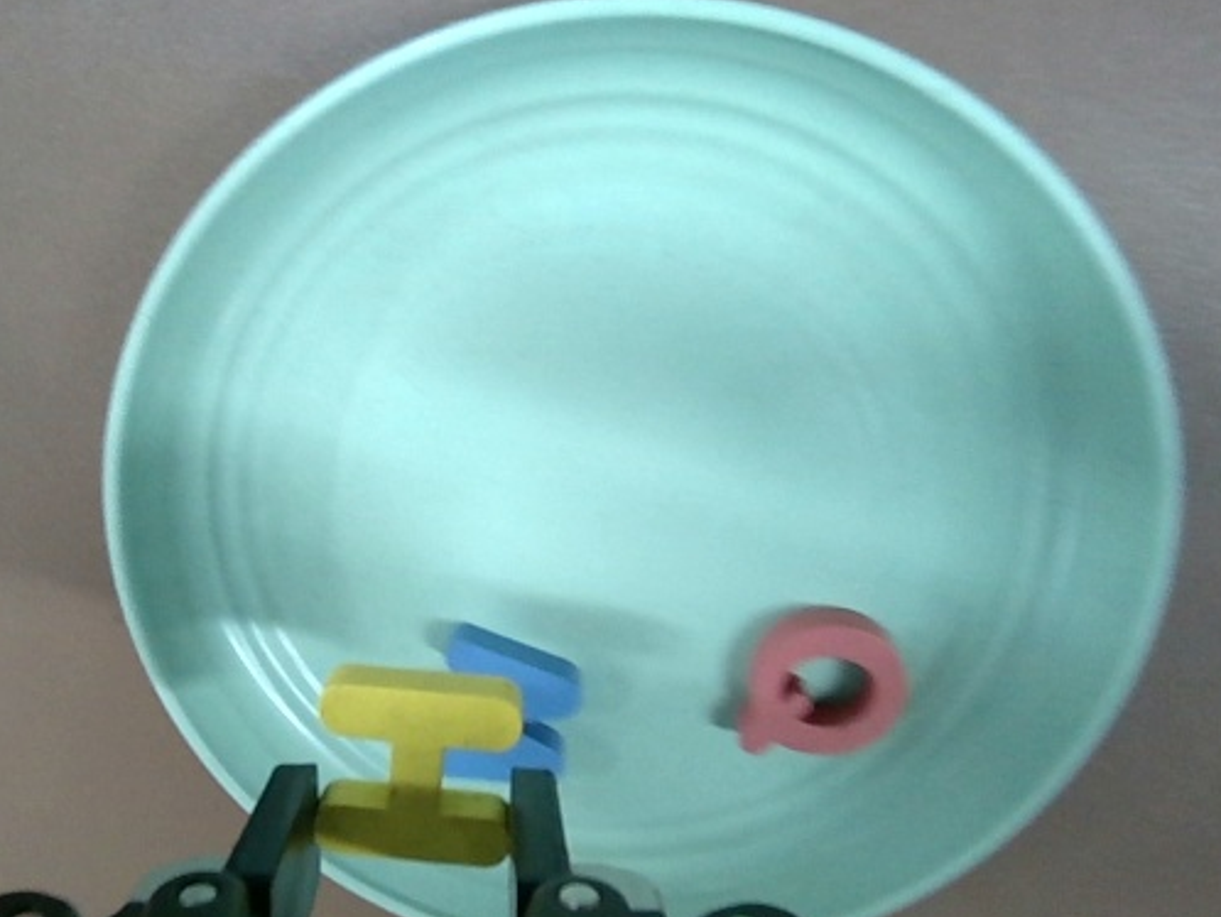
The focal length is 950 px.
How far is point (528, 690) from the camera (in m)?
0.211
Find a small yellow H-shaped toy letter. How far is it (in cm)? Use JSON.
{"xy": [418, 712], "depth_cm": 14.0}
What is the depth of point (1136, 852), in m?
0.224
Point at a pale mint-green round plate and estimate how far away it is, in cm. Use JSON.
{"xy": [628, 327], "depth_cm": 18.8}
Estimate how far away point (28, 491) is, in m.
0.221
